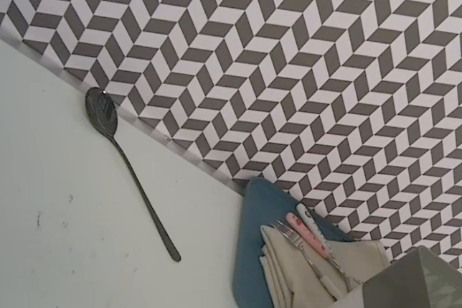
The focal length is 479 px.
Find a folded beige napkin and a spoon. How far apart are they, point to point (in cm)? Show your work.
Folded beige napkin: pixel (290, 274), depth ≈ 58.4 cm
Spoon: pixel (130, 166), depth ≈ 52.9 cm
Difference across the image ≈ 21.4 cm
Depth difference = 58.4 - 52.9 = 5.5 cm
Distance = sqrt(difference across the image^2 + depth difference^2) = sqrt(21.4^2 + 5.5^2) = 22.1 cm
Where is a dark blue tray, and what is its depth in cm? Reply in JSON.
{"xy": [257, 242], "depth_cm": 61.0}
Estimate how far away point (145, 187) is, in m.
0.541
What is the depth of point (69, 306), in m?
0.413
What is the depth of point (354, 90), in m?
0.586
